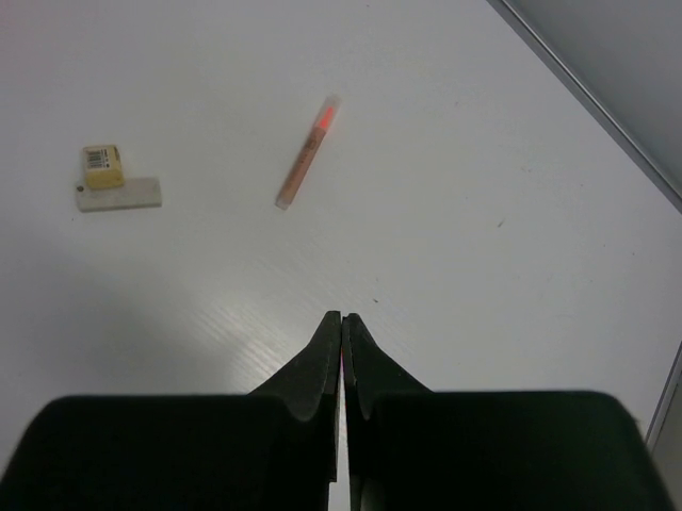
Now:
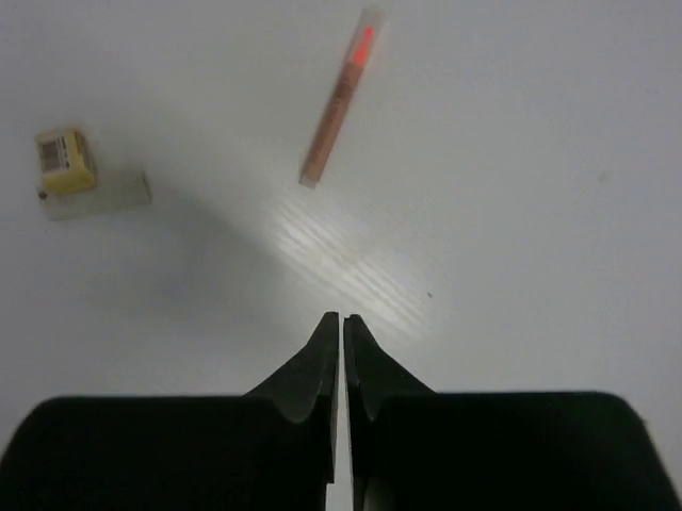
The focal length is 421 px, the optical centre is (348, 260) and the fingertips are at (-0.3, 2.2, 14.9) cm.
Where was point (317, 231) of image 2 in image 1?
[287, 245]
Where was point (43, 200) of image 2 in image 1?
[79, 192]
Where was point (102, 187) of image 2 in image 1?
[127, 188]
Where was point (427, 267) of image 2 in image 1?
[373, 280]
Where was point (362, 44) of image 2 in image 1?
[326, 116]
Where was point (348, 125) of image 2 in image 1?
[314, 167]
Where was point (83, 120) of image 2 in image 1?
[117, 143]
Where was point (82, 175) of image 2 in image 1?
[117, 174]
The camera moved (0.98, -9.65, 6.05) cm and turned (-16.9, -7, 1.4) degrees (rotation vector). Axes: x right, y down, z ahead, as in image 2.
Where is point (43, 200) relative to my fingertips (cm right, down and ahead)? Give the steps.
Match in image 1: (79, 192)
Lens distortion: small
With the camera's turn undone = (79, 192) rotated by (16.9, 7, -1.4) degrees = (123, 70)
Shift in y = 70 − 200 = -130 px
Pixels from centre = 70 − 260 = -190 px
Depth = (focal length × move down − pixels from centre × move ahead) ÷ shift = (421 × (-9.65) − (-190) × 6.05) ÷ (-130) = (-4062.65 − (-1149.5)) ÷ (-130) = -2913.15 ÷ (-130) = 22.4 cm
Right of the camera ≈ -16.5 cm
Down from the camera ≈ -3.2 cm
Offset = (right, down, depth) − fingertips = (-16.5, -3.2, 22.4) − (-0.3, 2.2, 14.9) = (-16.2, -5.4, 7.5) cm
Would the fingertips close on that exact spot? no
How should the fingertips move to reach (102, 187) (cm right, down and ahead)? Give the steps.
Match in image 1: (127, 188)
Lens distortion: small
With the camera's turn undone = (127, 188) rotated by (16.9, 7, -1.4) degrees = (168, 63)
Shift in y = 63 − 187 = -124 px
Pixels from centre = 63 − 260 = -197 px
Depth = (focal length × move down − pixels from centre × move ahead) ÷ shift = (421 × (-9.65) − (-197) × 6.05) ÷ (-124) = (-4062.65 − (-1191.85)) ÷ (-124) = -2870.8 ÷ (-124) = 23.2 cm
Right of the camera ≈ -13.8 cm
Down from the camera ≈ -4.1 cm
Offset = (right, down, depth) − fingertips = (-13.8, -4.1, 23.2) − (-0.3, 2.2, 14.9) = (-13.5, -6.3, 8.3) cm
Would the fingertips close on that exact spot? no
